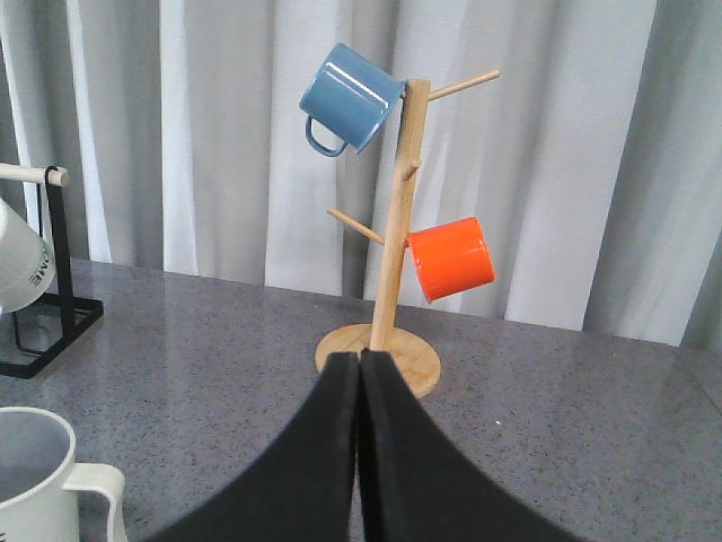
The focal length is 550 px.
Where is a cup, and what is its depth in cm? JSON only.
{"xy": [352, 95], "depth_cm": 46.1}
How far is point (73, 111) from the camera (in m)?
0.688
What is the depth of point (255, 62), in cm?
65.6
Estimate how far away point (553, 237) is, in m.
0.651
